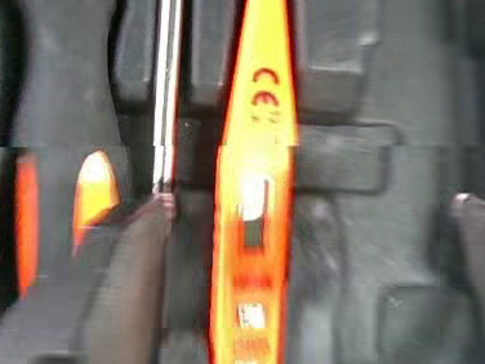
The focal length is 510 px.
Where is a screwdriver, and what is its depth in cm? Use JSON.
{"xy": [253, 186], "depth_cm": 11.4}
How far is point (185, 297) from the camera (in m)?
0.12
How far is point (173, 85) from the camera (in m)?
0.11
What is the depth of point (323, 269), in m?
0.12
